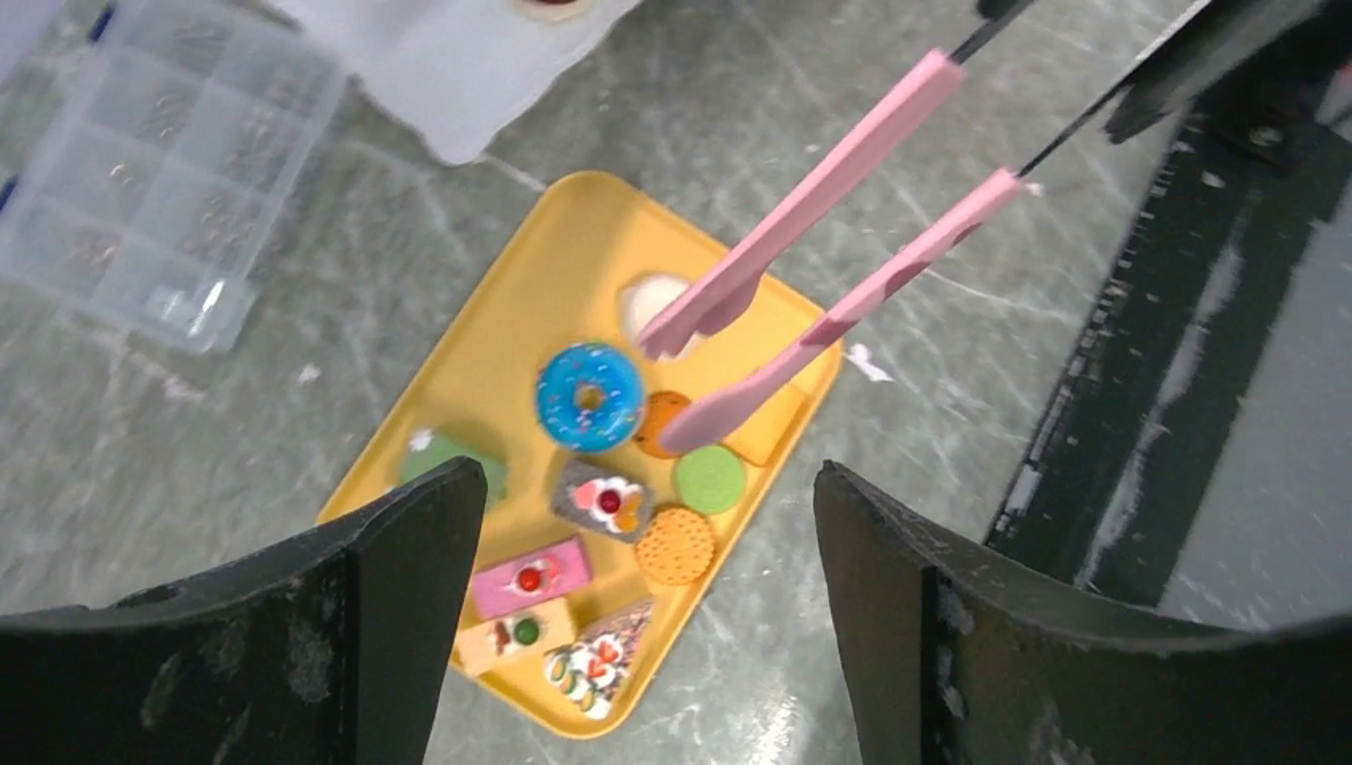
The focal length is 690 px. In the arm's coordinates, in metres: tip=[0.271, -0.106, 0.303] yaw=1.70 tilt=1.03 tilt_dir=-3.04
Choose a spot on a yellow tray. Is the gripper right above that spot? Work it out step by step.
Yellow tray: at (598, 238)
Going straight down, the gripper lands at: (649, 480)
Offset right in the image: about -0.035 m
Offset up in the image: about 0.158 m
Image right, in the arm's axes = (cos(yaw), sin(yaw)) = (cos(1.70), sin(1.70)) = (-0.129, 0.992)
Image up, in the arm's axes = (-sin(yaw), cos(yaw)) = (-0.992, -0.129)
Move = offset right * image right + offset up * image up = -0.035 * (-0.129, 0.992) + 0.158 * (-0.992, -0.129) = (-0.152, -0.055) m
New position = tip + move = (0.271, -0.106) + (-0.152, -0.055) = (0.119, -0.161) m
Length of the move = sqrt((-0.152)^2 + (-0.055)^2) = 0.162 m
Lined up (within 0.02 m)? 0.162 >= 0.02, so no
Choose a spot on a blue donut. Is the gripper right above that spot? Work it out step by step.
Blue donut: at (589, 389)
Going straight down, the gripper lands at: (649, 480)
Offset right in the image: about -0.037 m
Offset up in the image: about 0.054 m
Image right, in the arm's axes = (cos(yaw), sin(yaw)) = (cos(1.70), sin(1.70)) = (-0.129, 0.992)
Image up, in the arm's axes = (-sin(yaw), cos(yaw)) = (-0.992, -0.129)
Move = offset right * image right + offset up * image up = -0.037 * (-0.129, 0.992) + 0.054 * (-0.992, -0.129) = (-0.049, -0.044) m
New position = tip + move = (0.271, -0.106) + (-0.049, -0.044) = (0.222, -0.150) m
Length of the move = sqrt((-0.049)^2 + (-0.044)^2) = 0.066 m
Lined up (within 0.02 m)? 0.066 >= 0.02, so no
